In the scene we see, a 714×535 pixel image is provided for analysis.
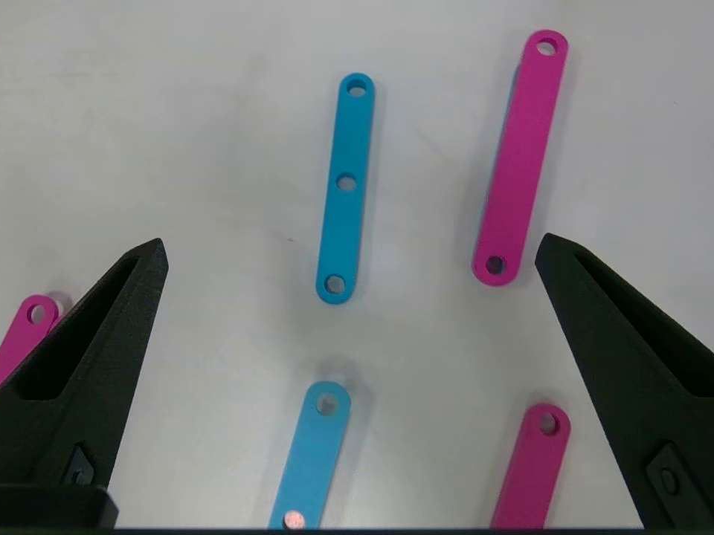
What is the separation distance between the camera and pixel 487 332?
0.224 m

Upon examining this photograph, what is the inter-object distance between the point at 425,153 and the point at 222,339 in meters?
0.135

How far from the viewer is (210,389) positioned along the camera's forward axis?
0.220 metres

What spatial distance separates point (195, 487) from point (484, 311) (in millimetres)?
153

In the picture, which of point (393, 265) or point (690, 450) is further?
point (393, 265)

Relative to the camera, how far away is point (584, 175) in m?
0.240

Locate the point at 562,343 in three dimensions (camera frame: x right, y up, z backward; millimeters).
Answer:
(90, -34, -222)

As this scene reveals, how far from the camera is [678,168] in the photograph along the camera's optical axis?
0.788 feet

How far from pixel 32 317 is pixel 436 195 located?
0.205 m

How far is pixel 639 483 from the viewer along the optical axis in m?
0.090

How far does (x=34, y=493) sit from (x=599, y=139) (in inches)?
10.26

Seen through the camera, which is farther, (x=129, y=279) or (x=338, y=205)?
(x=338, y=205)

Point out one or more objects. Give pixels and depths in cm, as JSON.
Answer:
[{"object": "spare blue strip", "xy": [346, 187], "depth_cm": 23.8}, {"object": "spare pink strip", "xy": [520, 157], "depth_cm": 22.9}]

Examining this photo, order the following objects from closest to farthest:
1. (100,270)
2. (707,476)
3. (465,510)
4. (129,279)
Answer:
(707,476)
(129,279)
(465,510)
(100,270)

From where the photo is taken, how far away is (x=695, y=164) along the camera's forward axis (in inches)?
9.48

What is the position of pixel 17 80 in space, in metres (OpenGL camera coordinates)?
(-0.195, 0.107, -0.261)

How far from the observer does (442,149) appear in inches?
9.65

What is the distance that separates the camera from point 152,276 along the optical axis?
0.112 metres
